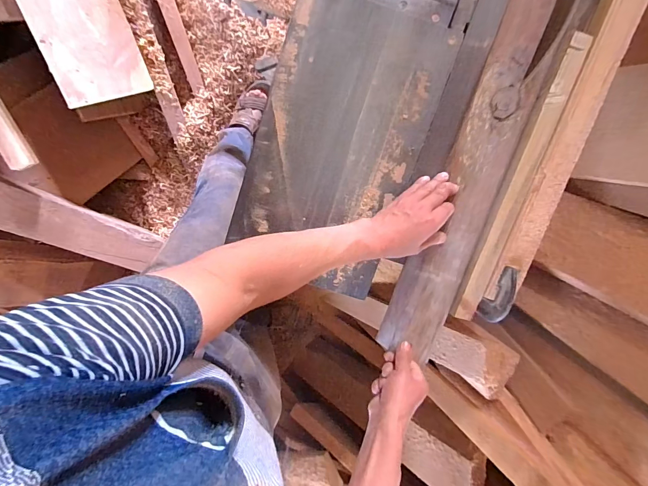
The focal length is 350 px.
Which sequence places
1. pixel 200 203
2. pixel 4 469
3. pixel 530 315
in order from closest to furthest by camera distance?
pixel 4 469, pixel 200 203, pixel 530 315

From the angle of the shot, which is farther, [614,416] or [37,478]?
[614,416]

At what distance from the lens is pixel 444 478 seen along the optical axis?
789 mm

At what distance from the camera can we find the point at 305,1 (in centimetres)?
50.5

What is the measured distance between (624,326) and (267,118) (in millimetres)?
710

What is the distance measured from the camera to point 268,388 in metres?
0.68

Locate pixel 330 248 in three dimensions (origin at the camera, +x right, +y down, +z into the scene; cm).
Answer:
(0.7, 0.5, 42.5)

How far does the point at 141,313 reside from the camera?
0.749ft

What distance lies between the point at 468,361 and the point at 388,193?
1.250ft

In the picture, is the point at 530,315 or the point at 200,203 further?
the point at 530,315

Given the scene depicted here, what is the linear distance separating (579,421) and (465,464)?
0.23m

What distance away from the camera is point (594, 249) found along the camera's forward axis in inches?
27.08

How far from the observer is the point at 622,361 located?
2.099 ft

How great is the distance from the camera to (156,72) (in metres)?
0.92

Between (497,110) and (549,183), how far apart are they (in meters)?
0.14

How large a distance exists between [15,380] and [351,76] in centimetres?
54.2

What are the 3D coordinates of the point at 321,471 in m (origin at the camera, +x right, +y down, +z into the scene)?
(-0.011, 0.543, 0.861)

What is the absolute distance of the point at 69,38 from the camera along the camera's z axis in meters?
0.76

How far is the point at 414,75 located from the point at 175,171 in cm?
83.9

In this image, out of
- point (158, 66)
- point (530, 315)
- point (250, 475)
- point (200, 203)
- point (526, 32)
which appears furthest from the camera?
point (158, 66)

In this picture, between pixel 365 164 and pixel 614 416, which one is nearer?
pixel 365 164

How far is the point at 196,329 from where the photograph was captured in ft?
0.87

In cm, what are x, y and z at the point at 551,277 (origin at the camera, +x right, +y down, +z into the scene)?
(45.6, 6.7, 73.4)
